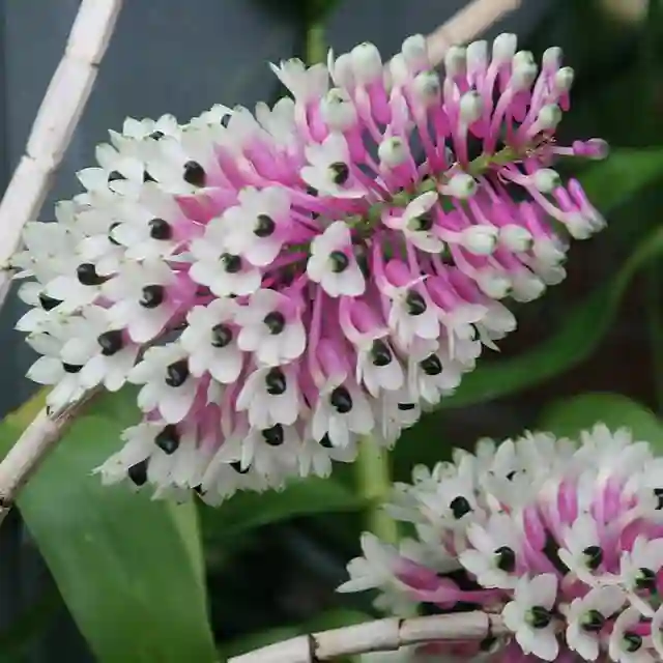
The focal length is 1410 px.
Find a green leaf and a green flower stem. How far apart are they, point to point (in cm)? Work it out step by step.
Green leaf: pixel (278, 506), depth ~ 35.5 cm
Green flower stem: pixel (315, 42), depth ~ 41.3 cm
Difference across the image ~ 12.9 cm
Depth difference = 41.3 - 35.5 = 5.8 cm
Straight-line distance = sqrt(difference across the image**2 + depth difference**2) = sqrt(12.9**2 + 5.8**2) = 14.1 cm
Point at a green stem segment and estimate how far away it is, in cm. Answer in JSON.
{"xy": [376, 489], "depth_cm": 36.3}
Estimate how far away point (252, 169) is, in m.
0.26
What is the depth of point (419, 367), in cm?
25.6
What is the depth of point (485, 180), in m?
0.26
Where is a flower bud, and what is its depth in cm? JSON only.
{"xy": [338, 110], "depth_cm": 25.2}
